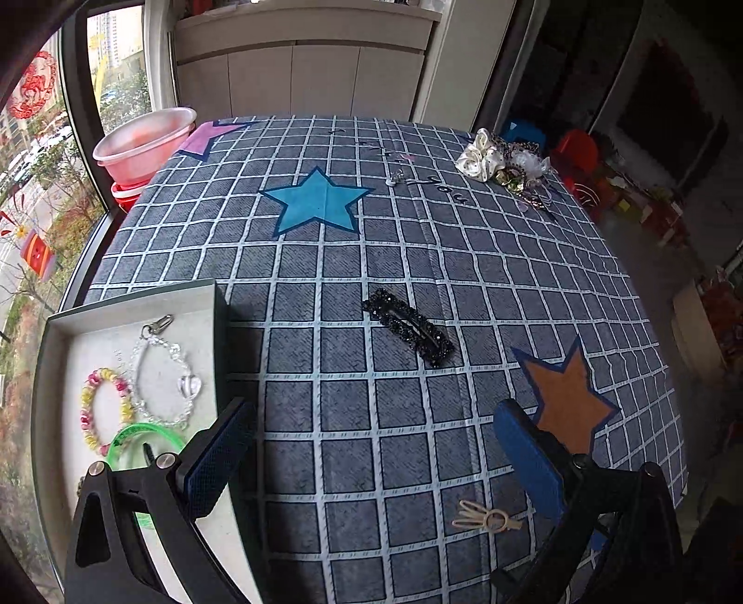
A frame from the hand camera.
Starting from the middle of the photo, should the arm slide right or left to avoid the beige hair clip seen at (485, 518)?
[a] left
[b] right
a
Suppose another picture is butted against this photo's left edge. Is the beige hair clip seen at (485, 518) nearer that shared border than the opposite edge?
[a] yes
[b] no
b
